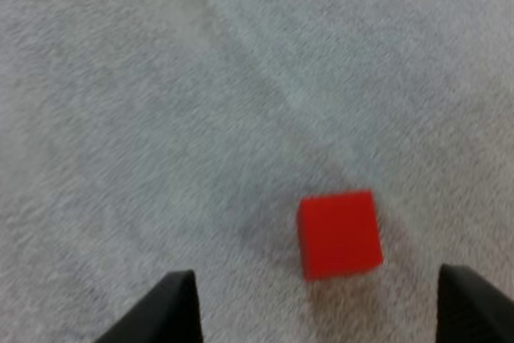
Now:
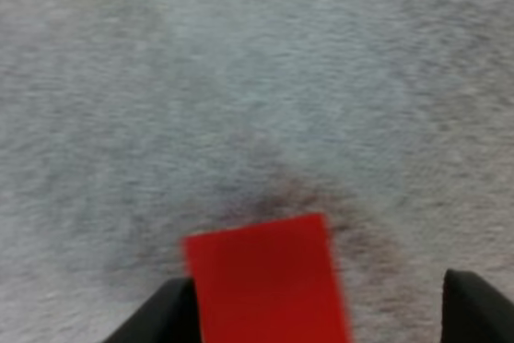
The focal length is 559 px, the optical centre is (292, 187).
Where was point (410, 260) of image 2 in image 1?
[410, 233]
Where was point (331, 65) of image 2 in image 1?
[368, 127]
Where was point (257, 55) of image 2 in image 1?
[330, 120]
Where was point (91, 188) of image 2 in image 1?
[239, 183]
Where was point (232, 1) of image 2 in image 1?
[318, 92]
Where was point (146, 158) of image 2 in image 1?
[269, 169]
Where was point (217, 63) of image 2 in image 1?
[309, 122]
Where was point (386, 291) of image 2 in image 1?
[397, 249]
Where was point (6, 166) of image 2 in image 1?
[195, 169]
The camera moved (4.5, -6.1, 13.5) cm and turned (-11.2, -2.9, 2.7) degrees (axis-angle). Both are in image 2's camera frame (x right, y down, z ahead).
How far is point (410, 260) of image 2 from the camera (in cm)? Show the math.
In image 1: (410, 233)
Lens distortion: small
Without the rotation = (410, 233) rotated by (11.2, 2.9, -2.7) degrees = (440, 117)
Parallax in y = 117 - 260 = -143 px
Pixels from centre = 117 - 187 = -70 px
Depth = (focal length · move down - pixels from centre · move ahead) / parallax = (559 · (-6.1) - (-70) · 13.5) / (-143) = (-3409.9 - (-945)) / (-143) = -2464.9 / (-143) = 17.2 cm
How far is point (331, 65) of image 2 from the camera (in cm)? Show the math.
In image 1: (368, 127)
Lens distortion: small
Without the rotation = (368, 127) rotated by (11.2, 2.9, -2.7) degrees = (395, 7)
Parallax in x = 395 - 331 = 64 px
Pixels from centre = 395 - 292 = 103 px
Depth = (focal length · move right - pixels from centre · move ahead) / parallax = (559 · 4.5 - 103 · 13.5) / 64 = (2515.5 - 1390.5) / 64 = 1125 / 64 = 17.6 cm
